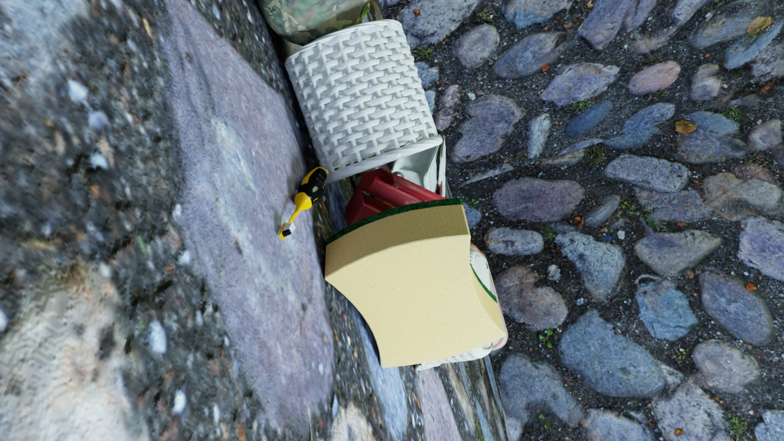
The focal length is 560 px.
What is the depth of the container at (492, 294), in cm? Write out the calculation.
Edge pixels: (477, 251), (421, 370)
Physical span across the line of sight ≈ 25.9 cm
Span in the image = sqrt((477 - 421)^2 + (370 - 251)^2) = 132 px
Depth = focal length * physical span / span in the image = 560 * 25.9 / 132 = 109.9 cm
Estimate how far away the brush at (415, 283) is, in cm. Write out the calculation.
Edge pixels: (388, 209), (443, 362)
Physical span across the line of sight ≈ 23.1 cm
Span in the image = sqrt((443 - 388)^2 + (362 - 209)^2) = 163 px
Depth = focal length * physical span / span in the image = 560 * 23.1 / 163 = 79.4 cm
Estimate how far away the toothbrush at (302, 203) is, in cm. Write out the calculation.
Edge pixels: (318, 166), (284, 239)
Physical span across the line of sight ≈ 10.0 cm
Span in the image = sqrt((318 - 284)^2 + (239 - 166)^2) = 81 px
Depth = focal length * physical span / span in the image = 560 * 10.0 / 81 = 69.1 cm
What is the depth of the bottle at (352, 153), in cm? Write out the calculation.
Edge pixels: (334, 100), (334, 182)
Physical span across the line of sight ≈ 15.1 cm
Span in the image = 182 - 100 = 82 px
Depth = focal length * physical span / span in the image = 560 * 15.1 / 82 = 103.1 cm
